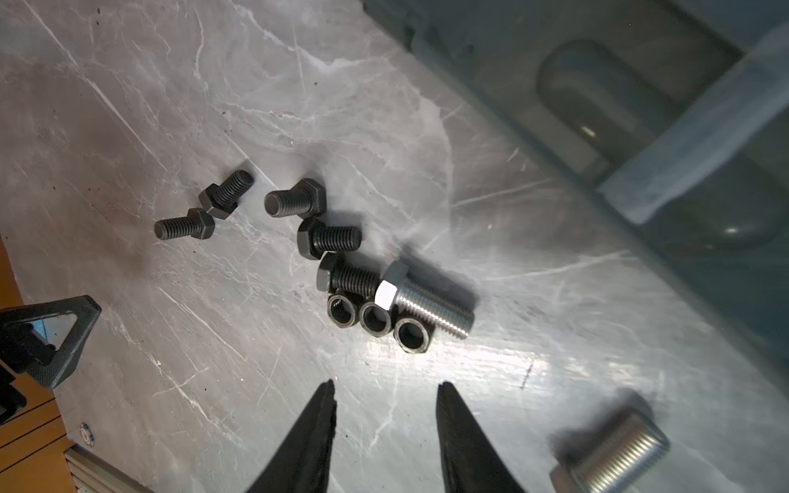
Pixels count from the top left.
If this photo were mirrored top-to-bottom, would the black hex bolt at (x=195, y=224) appear on the right or left of the silver screw at (x=398, y=291)? Answer: left
If the silver screw at (x=398, y=291) were pushed straight away from the black hex bolt at (x=195, y=224), which way would it move from the camera's view, right or left? Answer: right
